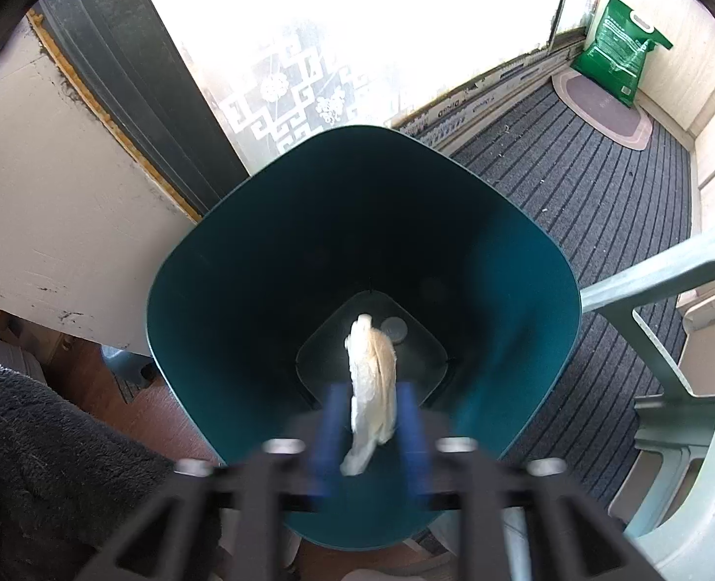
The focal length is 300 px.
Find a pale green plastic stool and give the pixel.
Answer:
(666, 283)

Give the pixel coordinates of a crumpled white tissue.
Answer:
[370, 366]

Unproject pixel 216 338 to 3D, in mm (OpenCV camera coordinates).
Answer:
(-116, 38, 227)

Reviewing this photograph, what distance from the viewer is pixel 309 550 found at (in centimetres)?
42.0

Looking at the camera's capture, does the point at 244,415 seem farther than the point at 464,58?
No

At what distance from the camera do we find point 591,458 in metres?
0.332

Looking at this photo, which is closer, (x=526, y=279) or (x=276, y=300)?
(x=526, y=279)

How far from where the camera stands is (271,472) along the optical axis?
2.47 inches

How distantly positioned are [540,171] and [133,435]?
117.2 cm

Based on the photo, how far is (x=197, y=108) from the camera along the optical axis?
17.6cm

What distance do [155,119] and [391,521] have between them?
287 mm

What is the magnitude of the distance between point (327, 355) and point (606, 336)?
18.35 inches

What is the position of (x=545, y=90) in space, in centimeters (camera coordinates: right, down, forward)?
(52.1, -58.5, 59.8)

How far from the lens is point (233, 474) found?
65mm

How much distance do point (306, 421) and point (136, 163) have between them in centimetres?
18.4

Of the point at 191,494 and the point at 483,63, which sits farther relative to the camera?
the point at 483,63

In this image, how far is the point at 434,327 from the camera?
38.3 centimetres

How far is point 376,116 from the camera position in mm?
351

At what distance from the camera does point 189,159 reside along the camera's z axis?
19.3 centimetres

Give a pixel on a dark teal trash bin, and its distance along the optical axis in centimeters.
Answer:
[271, 253], 25.2 centimeters
